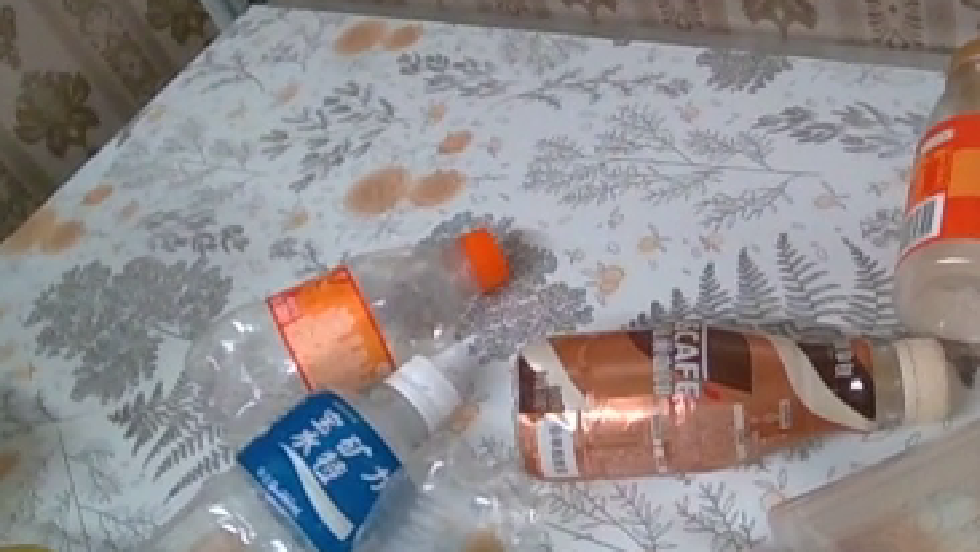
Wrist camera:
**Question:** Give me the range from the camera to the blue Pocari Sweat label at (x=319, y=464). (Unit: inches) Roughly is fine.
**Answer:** About 16 inches.

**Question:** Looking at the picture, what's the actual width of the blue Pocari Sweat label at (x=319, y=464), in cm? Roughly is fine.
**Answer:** 5 centimeters or so.

